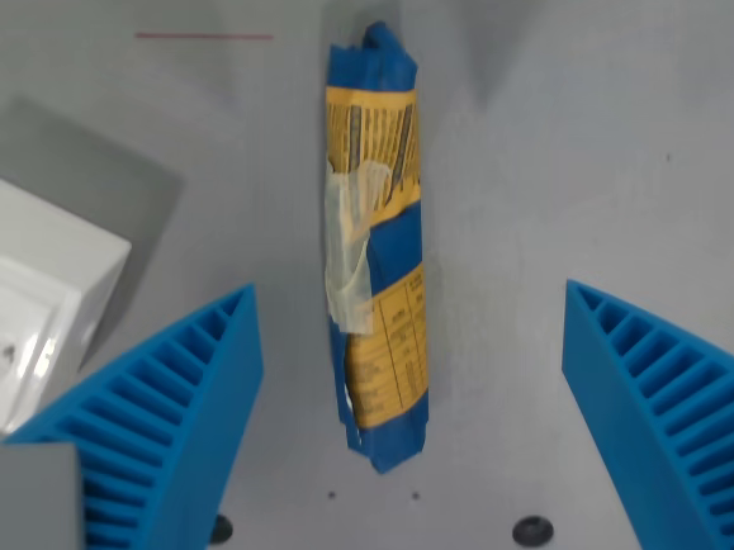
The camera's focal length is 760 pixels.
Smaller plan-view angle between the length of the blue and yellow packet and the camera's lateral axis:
86°
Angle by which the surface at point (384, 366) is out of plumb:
58°
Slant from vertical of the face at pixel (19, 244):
2°
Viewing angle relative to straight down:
23°
